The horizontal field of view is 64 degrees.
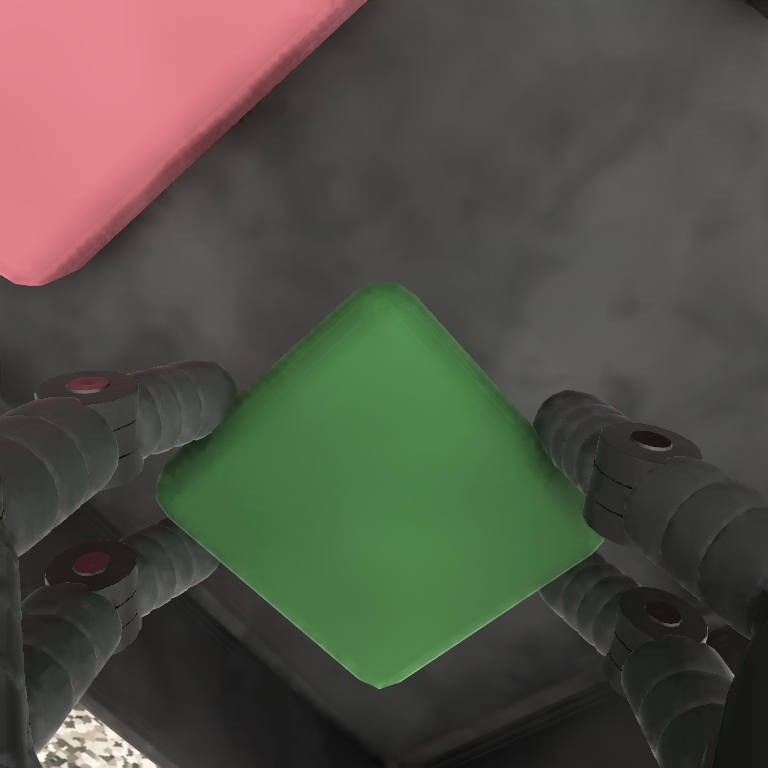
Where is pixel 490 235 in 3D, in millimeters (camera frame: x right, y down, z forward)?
(31, -43, 177)

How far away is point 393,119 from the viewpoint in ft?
0.55

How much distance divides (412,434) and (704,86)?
124 millimetres

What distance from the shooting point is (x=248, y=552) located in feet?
0.41

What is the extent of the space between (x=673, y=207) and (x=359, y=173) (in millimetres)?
88

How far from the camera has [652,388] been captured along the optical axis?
19.2cm

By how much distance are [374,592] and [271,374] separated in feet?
0.17

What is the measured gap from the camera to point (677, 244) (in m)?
0.17

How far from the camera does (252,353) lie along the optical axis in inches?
7.74

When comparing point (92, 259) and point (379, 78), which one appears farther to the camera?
point (92, 259)

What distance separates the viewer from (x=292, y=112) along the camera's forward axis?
168 millimetres

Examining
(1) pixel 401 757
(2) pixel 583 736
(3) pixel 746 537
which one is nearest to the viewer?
(3) pixel 746 537

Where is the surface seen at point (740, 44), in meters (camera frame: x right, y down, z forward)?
(0.090, -0.086, 0.154)

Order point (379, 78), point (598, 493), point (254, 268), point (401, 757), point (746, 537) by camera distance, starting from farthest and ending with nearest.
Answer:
point (401, 757)
point (254, 268)
point (379, 78)
point (598, 493)
point (746, 537)

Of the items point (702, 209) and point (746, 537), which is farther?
point (702, 209)

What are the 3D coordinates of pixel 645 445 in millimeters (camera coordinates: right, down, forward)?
(43, 10, 100)

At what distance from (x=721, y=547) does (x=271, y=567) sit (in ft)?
0.28

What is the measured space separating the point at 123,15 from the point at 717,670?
17.4 cm

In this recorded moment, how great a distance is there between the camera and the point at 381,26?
0.16 m

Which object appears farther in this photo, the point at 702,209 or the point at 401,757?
the point at 401,757

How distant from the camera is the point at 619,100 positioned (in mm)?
161

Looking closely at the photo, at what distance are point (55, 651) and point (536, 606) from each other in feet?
0.58

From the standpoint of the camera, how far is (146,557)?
123 millimetres
